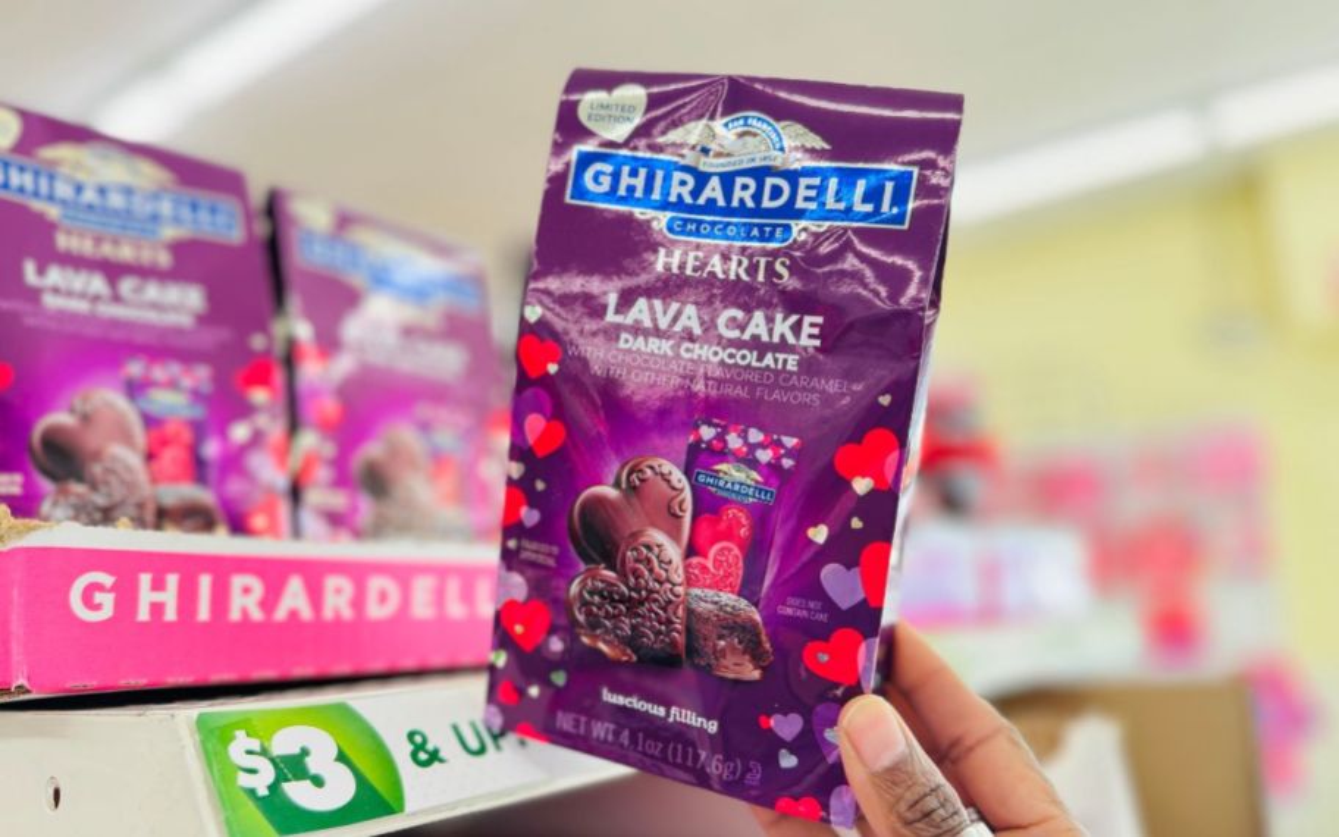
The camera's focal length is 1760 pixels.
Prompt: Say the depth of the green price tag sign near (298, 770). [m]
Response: 0.530m

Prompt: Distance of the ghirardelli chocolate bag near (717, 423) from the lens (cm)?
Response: 53.1cm

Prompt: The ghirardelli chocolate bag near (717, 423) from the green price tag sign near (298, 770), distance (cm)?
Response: 16.3cm

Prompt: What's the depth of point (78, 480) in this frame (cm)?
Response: 59.1cm

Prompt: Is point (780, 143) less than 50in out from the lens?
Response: Yes

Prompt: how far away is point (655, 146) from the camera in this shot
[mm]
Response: 552mm

